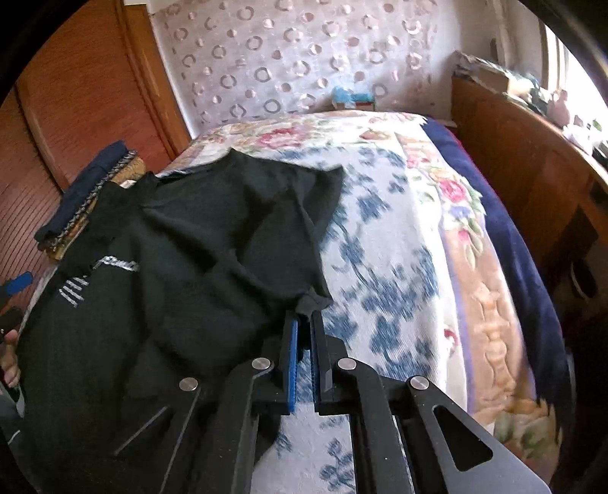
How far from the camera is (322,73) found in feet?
4.559

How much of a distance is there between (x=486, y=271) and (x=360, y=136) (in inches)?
28.86

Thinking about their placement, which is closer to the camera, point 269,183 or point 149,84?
point 269,183

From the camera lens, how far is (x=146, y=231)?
213mm

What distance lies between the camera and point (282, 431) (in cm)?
9.9

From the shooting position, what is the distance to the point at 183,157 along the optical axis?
3.369 feet

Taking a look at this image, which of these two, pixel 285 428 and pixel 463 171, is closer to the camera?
pixel 285 428

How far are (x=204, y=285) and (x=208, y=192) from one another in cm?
14.0

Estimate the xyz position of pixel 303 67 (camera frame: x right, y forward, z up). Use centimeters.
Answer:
(-0.6, 135.9, 143.7)

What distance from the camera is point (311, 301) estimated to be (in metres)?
0.123

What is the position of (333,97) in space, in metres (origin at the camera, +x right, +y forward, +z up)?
(0.226, 1.521, 1.245)

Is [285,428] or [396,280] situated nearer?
[285,428]

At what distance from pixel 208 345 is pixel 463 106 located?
1.964m

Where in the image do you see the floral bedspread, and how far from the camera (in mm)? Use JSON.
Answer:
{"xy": [399, 228], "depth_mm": 176}

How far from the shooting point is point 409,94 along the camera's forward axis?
136.8 cm

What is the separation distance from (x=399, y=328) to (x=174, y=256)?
17.4cm

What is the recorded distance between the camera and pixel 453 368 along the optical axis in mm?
267

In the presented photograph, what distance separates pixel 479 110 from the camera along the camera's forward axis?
3.247 ft
